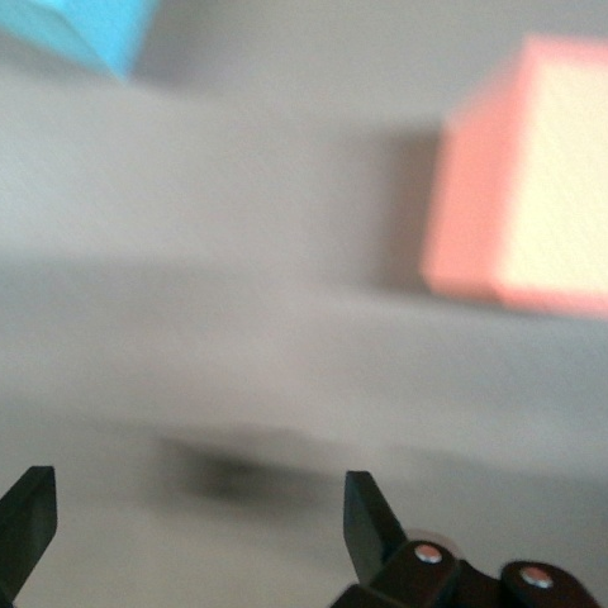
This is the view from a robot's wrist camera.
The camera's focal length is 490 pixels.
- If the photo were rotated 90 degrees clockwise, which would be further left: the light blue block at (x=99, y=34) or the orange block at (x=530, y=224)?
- the orange block
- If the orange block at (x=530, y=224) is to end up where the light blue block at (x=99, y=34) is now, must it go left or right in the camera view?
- left
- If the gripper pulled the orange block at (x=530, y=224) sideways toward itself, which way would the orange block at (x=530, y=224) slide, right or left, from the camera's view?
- left
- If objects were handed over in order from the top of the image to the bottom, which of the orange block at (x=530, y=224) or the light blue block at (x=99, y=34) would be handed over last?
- the orange block
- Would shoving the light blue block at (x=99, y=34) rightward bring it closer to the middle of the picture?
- yes
